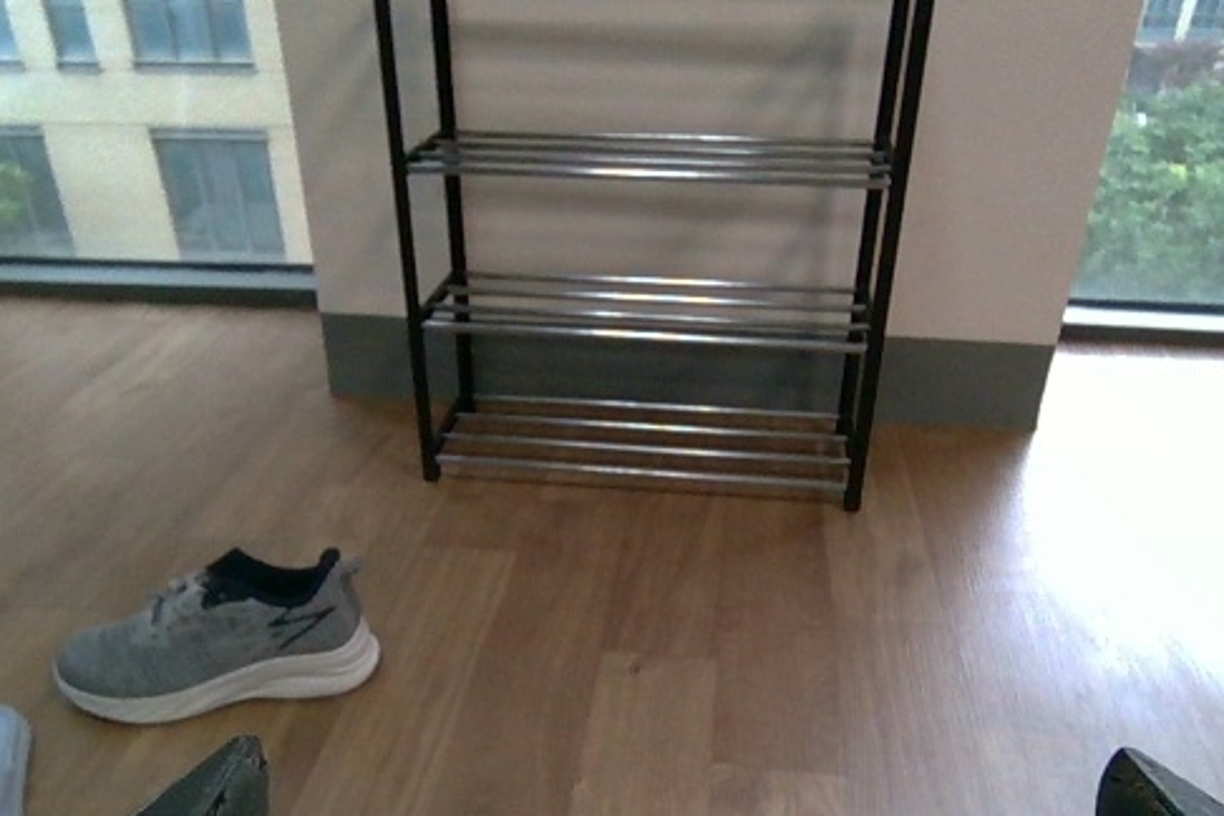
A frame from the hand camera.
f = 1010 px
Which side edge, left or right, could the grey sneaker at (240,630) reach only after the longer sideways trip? right
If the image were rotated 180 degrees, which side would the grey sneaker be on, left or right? right
